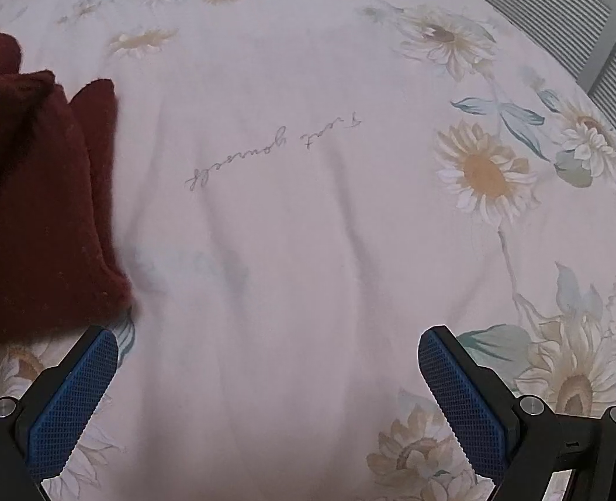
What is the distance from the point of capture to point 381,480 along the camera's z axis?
15.9 cm

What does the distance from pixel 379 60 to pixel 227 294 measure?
250 mm

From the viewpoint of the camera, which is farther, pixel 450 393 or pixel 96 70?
pixel 96 70

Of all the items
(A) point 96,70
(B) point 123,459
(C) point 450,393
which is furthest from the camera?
(A) point 96,70

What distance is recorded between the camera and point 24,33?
34.2cm

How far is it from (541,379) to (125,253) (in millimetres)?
273

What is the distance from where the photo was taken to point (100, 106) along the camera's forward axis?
0.755 ft

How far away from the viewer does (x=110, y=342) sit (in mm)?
100

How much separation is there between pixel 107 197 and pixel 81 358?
17.3 centimetres

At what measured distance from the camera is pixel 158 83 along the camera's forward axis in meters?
0.272

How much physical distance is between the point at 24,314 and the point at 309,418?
180 mm

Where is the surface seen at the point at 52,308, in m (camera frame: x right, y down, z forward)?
(-0.150, 0.038, 0.174)

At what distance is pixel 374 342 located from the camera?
0.629 feet

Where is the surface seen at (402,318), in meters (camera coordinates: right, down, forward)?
(0.054, 0.038, 0.198)

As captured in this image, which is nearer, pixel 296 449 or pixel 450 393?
pixel 450 393

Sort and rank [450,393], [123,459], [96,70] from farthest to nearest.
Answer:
[96,70]
[123,459]
[450,393]

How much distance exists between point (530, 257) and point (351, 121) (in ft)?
0.545

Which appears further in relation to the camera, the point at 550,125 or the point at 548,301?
the point at 550,125

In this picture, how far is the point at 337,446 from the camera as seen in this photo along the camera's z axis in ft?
0.547

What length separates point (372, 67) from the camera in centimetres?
29.3

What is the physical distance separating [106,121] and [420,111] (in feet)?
0.823

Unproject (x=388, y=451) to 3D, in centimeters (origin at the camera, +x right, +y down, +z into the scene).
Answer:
(4.4, 10.5, 16.6)

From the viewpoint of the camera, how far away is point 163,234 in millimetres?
212
